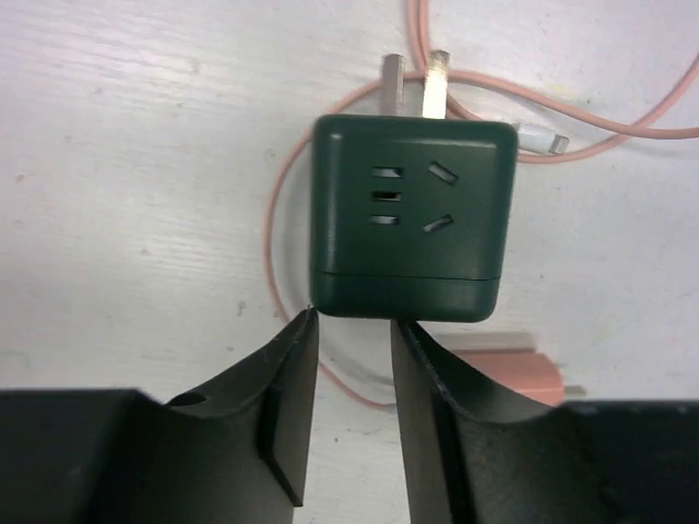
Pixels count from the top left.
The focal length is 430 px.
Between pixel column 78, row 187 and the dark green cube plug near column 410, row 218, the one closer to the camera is the dark green cube plug near column 410, row 218.
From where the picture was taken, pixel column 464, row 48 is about 15 centimetres away.
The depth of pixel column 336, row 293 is 12 centimetres.
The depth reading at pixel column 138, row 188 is 17 centimetres.
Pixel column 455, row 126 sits 11 centimetres from the camera.
